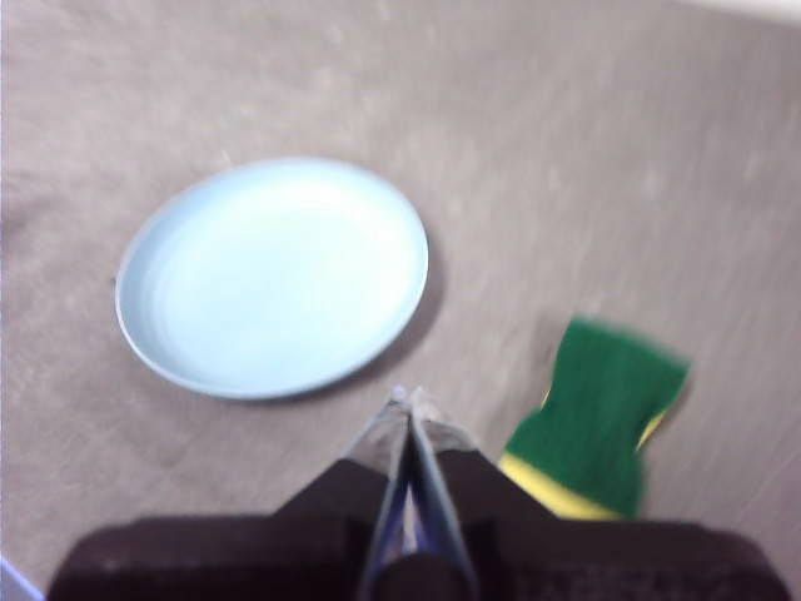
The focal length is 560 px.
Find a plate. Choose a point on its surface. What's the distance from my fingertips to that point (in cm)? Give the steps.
Where the fingertips would meet: at (409, 407), depth: about 13.4 cm
Plate: at (277, 276), depth: about 38.7 cm
Ahead = object depth - fingertip depth = 38.7 - 13.4 = 25.3 cm
Right of the fingertips: about -9.1 cm
Down from the fingertips: about -4.2 cm
Total distance = sqrt(ahead^2 + right^2 + down^2) = sqrt(25.3^2 + (-9.1)^2 + (-4.2)^2) = 27.2 cm
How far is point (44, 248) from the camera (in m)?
0.419
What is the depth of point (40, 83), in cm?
56.6
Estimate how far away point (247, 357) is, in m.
0.345
